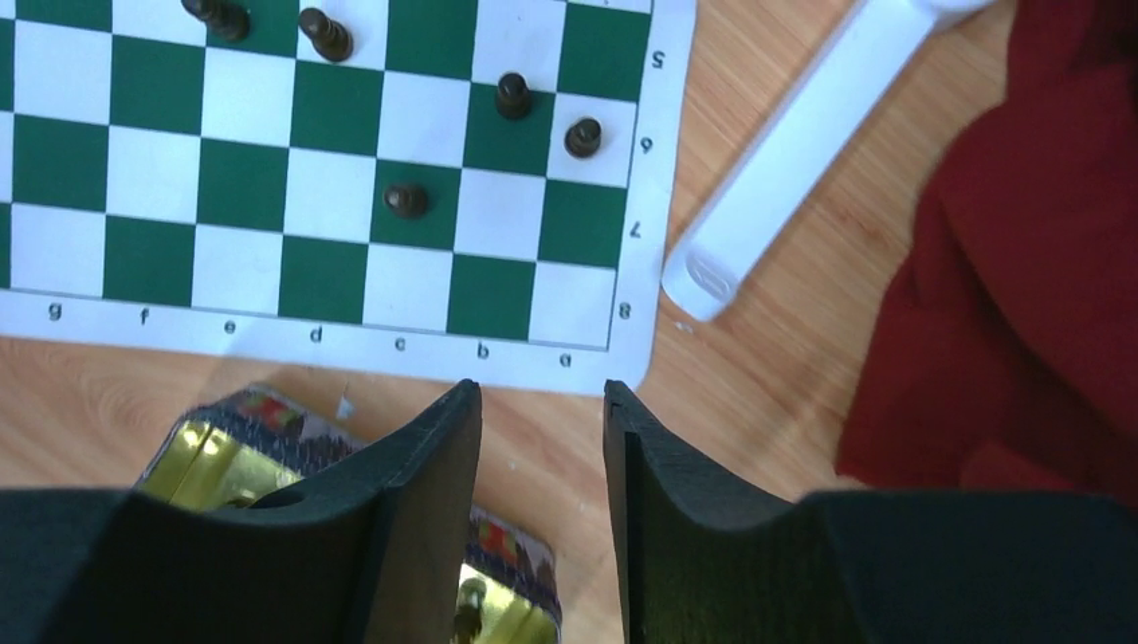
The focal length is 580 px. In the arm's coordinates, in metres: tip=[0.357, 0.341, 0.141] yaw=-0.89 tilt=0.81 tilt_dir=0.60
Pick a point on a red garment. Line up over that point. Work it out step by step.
Red garment: at (993, 408)
Going straight down, the gripper lands at: (531, 346)
Offset right in the image ≈ 0.186 m
Offset up in the image ≈ -0.022 m
Image right, in the arm's axes = (cos(yaw), sin(yaw)) = (cos(-0.89), sin(-0.89)) = (0.629, -0.777)
Image up, in the arm's axes = (-sin(yaw), cos(yaw)) = (0.777, 0.629)
Move = offset right × image right + offset up × image up = 0.186 × (0.629, -0.777) + (-0.022) × (0.777, 0.629) = (0.100, -0.158) m
New position = tip + move = (0.357, 0.341) + (0.100, -0.158) = (0.457, 0.183) m
Distance to move = √(0.100² + (-0.158)²) = 0.187 m
Lined up already (within 0.02 m)? 0.187 ≥ 0.02, so no
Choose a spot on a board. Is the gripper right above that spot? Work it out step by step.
Board: at (203, 153)
Going straight down, the gripper lands at: (531, 346)
Offset right in the image ≈ -0.140 m
Offset up in the image ≈ 0.083 m
Image right, in the arm's axes = (cos(yaw), sin(yaw)) = (cos(-0.89), sin(-0.89)) = (0.629, -0.777)
Image up, in the arm's axes = (-sin(yaw), cos(yaw)) = (0.777, 0.629)
Move = offset right × image right + offset up × image up = -0.140 × (0.629, -0.777) + 0.083 × (0.777, 0.629) = (-0.024, 0.161) m
New position = tip + move = (0.357, 0.341) + (-0.024, 0.161) = (0.333, 0.502) m
Distance to move = √((-0.024)² + 0.161²) = 0.163 m
Lined up (within 0.02 m)? 0.163 ≥ 0.02, so no
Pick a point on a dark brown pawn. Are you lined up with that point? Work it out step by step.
Dark brown pawn: at (325, 32)
Going straight down, the gripper lands at: (531, 346)
Offset right in the image ≈ -0.079 m
Offset up in the image ≈ 0.125 m
Image right, in the arm's axes = (cos(yaw), sin(yaw)) = (cos(-0.89), sin(-0.89)) = (0.629, -0.777)
Image up, in the arm's axes = (-sin(yaw), cos(yaw)) = (0.777, 0.629)
Move = offset right × image right + offset up × image up = -0.079 × (0.629, -0.777) + 0.125 × (0.777, 0.629) = (0.047, 0.140) m
New position = tip + move = (0.357, 0.341) + (0.047, 0.140) = (0.404, 0.481) m
Distance to move = √(0.047² + 0.140²) = 0.148 m
Lined up (within 0.02 m)? 0.148 ≥ 0.02, so no
